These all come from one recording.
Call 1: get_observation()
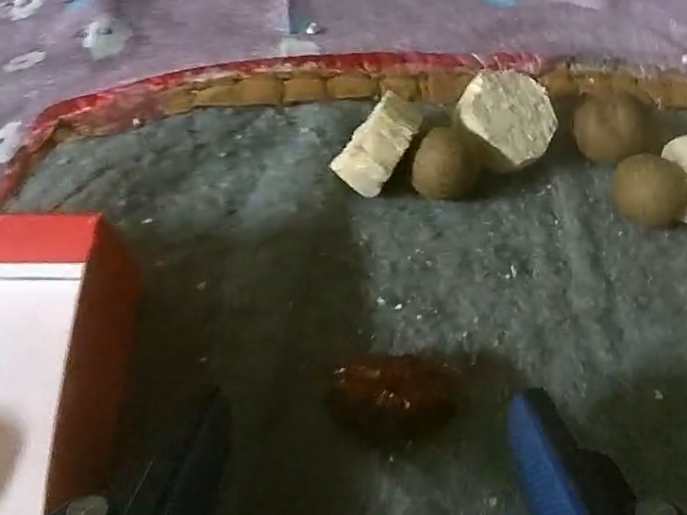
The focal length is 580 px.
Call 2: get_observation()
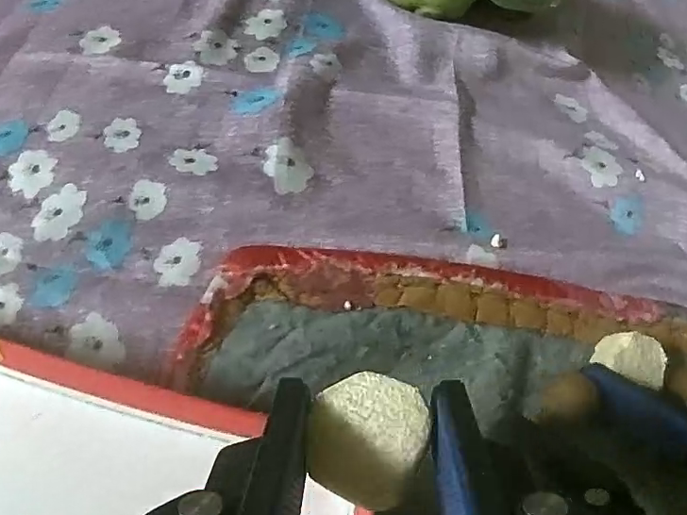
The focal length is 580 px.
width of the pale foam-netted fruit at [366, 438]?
About 2.5 cm.
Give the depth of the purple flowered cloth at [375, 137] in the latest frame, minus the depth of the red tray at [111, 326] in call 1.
14.0 cm.
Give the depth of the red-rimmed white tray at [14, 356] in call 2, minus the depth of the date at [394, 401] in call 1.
2.7 cm.
